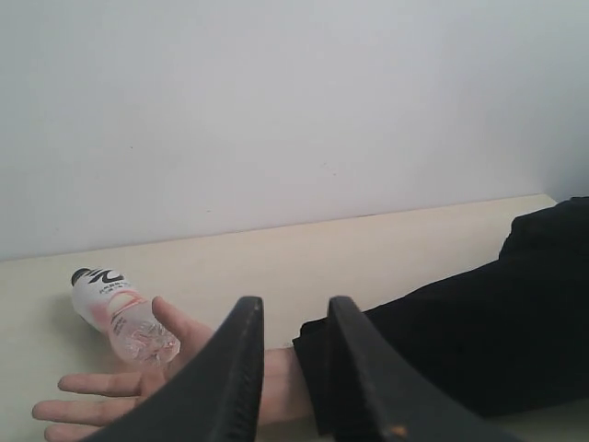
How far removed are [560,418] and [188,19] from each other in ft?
1.939

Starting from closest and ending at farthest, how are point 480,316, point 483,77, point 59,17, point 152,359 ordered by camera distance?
1. point 480,316
2. point 152,359
3. point 59,17
4. point 483,77

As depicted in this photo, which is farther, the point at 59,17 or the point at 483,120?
the point at 483,120

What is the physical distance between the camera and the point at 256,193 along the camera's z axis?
28.36 inches

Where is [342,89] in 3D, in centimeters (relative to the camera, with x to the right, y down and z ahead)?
(7.2, -16.3, 65.3)

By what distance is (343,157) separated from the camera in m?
0.704

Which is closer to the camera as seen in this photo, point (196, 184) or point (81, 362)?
point (81, 362)

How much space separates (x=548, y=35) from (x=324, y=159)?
0.357 m

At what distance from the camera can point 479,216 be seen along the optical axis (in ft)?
2.339

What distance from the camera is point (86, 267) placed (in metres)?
0.699

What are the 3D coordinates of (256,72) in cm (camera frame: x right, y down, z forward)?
(-5.1, -18.2, 63.1)

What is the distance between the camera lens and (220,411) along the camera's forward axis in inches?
2.66

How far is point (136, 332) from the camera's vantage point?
0.462 metres

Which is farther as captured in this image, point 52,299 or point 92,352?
point 52,299

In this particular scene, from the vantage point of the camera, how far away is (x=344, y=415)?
0.093m

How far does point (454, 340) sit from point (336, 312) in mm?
234

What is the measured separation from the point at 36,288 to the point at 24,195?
14.2cm

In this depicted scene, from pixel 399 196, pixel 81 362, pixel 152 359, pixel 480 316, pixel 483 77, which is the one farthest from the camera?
pixel 399 196

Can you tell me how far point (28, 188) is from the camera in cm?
68.5

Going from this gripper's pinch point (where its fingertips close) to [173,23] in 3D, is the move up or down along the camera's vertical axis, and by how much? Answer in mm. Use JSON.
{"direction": "up", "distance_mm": 267}

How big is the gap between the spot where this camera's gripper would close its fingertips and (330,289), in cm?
46.7

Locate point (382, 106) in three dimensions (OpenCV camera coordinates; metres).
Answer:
(0.132, -0.143, 0.670)

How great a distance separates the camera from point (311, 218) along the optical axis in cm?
75.0

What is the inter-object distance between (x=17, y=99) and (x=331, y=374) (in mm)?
668

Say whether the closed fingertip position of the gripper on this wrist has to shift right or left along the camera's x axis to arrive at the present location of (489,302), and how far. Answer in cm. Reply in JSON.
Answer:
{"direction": "right", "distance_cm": 13.3}

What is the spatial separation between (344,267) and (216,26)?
364mm

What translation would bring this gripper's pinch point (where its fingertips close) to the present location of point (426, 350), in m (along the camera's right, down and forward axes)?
(0.089, 0.065, 0.188)
